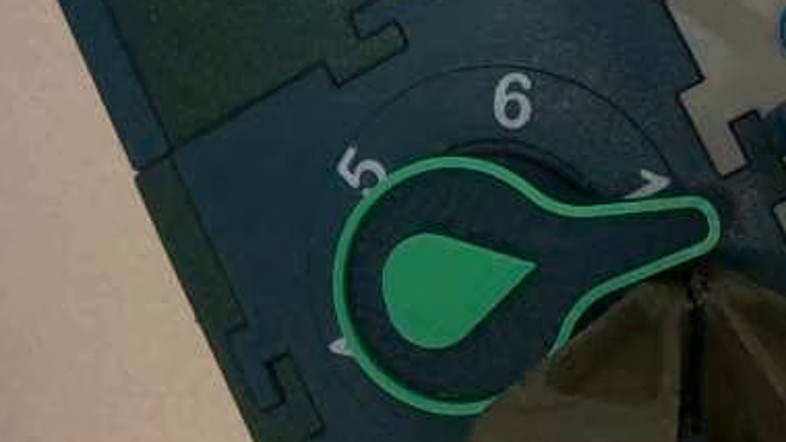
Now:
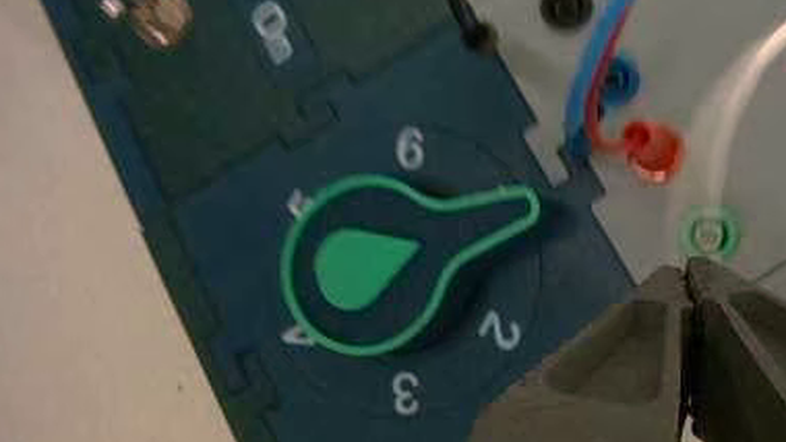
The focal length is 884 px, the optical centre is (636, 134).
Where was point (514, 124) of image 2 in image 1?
[668, 81]
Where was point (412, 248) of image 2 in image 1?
[522, 269]
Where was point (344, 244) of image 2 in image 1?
[424, 254]
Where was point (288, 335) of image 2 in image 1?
[336, 346]
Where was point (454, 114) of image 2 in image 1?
[578, 56]
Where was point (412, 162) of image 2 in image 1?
[515, 119]
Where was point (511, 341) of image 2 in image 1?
hidden
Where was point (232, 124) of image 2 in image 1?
[256, 41]
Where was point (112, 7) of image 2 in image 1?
out of view
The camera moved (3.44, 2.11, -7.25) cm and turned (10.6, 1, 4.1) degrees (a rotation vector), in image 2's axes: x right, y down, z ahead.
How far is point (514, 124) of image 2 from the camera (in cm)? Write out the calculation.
Same point in image 1: (668, 81)
Lens distortion: small
Without the rotation = (668, 81) rotated by (-10.6, -1, -4.1) degrees = (655, 243)
Parallax in x = 655 - 514 = 141 px
Pixels from centre = 655 - 636 = 19 px
Depth = (focal length * move right - pixels from centre * move ahead) / parallax = (884 * 3.44 - 19 * (-7.25)) / 141 = (3040.96 - (-137.75)) / 141 = 3178.71 / 141 = 22.5 cm
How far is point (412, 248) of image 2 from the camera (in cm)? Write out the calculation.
Same point in image 1: (522, 269)
Lens distortion: small
Without the rotation = (522, 269) rotated by (-10.6, -1, -4.1) degrees = (517, 453)
Parallax in y = 453 - 248 = 205 px
Pixels from centre = 453 - 134 = 319 px
Depth = (focal length * move down - pixels from centre * move ahead) / parallax = (884 * 2.11 - 319 * (-7.25)) / 205 = (1865.24 - (-2312.75)) / 205 = 4177.99 / 205 = 20.4 cm
